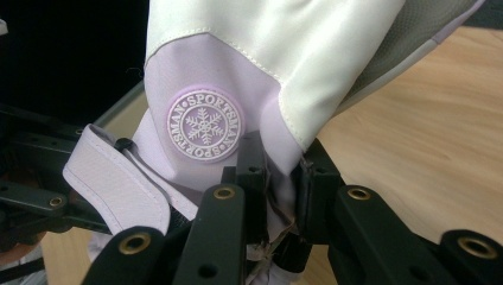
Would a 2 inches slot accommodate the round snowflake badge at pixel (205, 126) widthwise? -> Yes
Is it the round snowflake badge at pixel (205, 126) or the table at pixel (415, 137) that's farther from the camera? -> table
